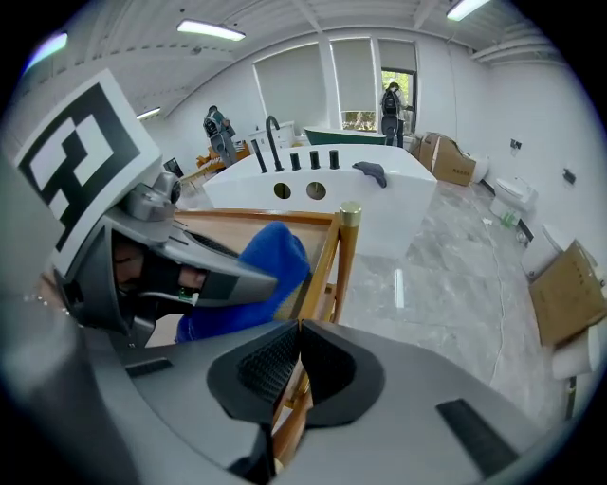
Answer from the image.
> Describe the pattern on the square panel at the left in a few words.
Black and white blocky marker pattern
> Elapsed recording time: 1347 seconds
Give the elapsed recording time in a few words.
1347 seconds
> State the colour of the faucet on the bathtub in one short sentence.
The faucet is black.
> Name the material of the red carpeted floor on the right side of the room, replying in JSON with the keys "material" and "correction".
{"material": null, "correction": "The floor is not red carpet; it is a shiny grey floor with a marbled look."}
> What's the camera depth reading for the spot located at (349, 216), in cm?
15.3 centimeters
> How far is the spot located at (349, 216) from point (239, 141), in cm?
453.2 centimeters
